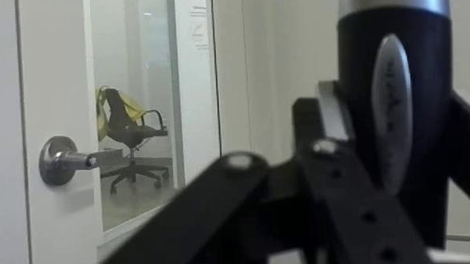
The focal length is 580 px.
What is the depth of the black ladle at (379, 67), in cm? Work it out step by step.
Real size ≈ 2.9 cm
Endpoints: (338, 67), (451, 67)
Size in pixels = 451 - 338 = 113 px
Distance = focal length · real size / size in pixels = 580 · 2.9 / 113 = 14.9 cm
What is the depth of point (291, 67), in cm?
203.6
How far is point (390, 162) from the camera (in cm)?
14.8
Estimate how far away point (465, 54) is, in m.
1.813
